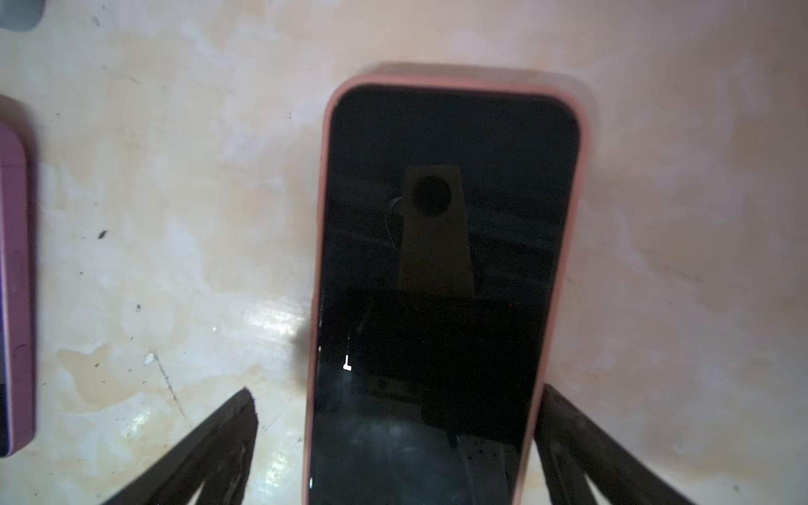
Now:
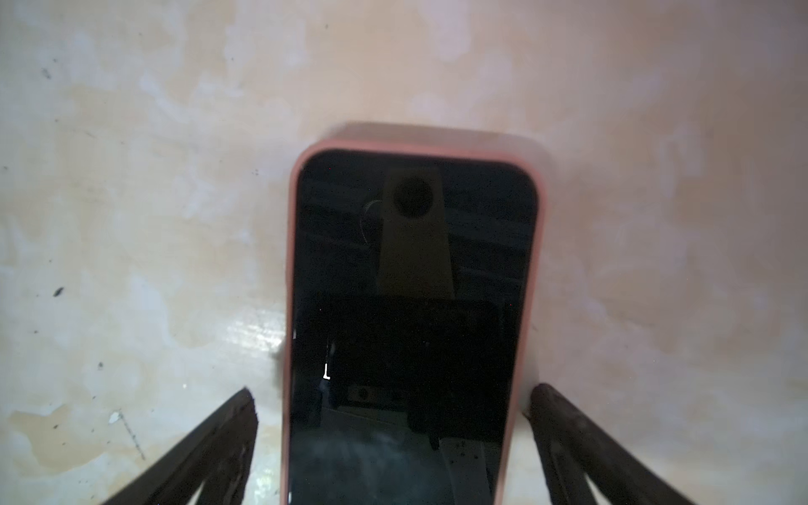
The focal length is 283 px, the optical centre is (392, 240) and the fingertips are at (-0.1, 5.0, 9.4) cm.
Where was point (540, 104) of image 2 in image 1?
[584, 38]
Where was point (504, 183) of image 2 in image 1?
[540, 133]
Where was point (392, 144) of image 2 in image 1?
[427, 83]
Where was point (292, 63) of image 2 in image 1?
[326, 4]
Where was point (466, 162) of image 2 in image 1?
[504, 96]
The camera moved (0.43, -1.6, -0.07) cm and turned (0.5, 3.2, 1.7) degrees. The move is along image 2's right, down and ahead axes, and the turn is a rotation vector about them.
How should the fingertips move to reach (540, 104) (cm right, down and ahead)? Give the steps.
Same point in image 1: (584, 38)
Lens distortion: small
With the camera's turn undone = (584, 38) rotated by (-0.5, -3.2, -1.7) degrees = (555, 43)
Disparity in y = 43 − 104 = -61 px
Pixels from centre = 43 − 240 = -197 px
Depth = (focal length × move down − pixels from centre × move ahead) / disparity = (283 × (-1.6) − (-197) × (-0.07)) / (-61) = (-452.8 − 13.79) / (-61) = -466.59 / (-61) = 7.6 cm
Right of the camera ≈ 4.0 cm
Down from the camera ≈ -3.4 cm
From the fingertips = (right, down, depth) − fingertips = (4.0, -3.4, 7.6) − (-0.1, 5.0, 9.4) = (4.1, -8.4, -1.8) cm
Between the fingers? no
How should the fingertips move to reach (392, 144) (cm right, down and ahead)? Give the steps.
Same point in image 1: (427, 83)
Lens distortion: small
With the camera's turn undone = (427, 83) rotated by (-0.5, -3.2, -1.7) degrees = (406, 86)
Disparity in y = 86 − 144 = -58 px
Pixels from centre = 86 − 240 = -154 px
Depth = (focal length × move down − pixels from centre × move ahead) / disparity = (283 × (-1.6) − (-154) × (-0.07)) / (-58) = (-452.8 − 10.78) / (-58) = -463.58 / (-58) = 8.0 cm
Right of the camera ≈ 0.0 cm
Down from the camera ≈ -2.5 cm
From the fingertips = (right, down, depth) − fingertips = (0.0, -2.5, 8.0) − (-0.1, 5.0, 9.4) = (0.1, -7.5, -1.4) cm
Between the fingers? no
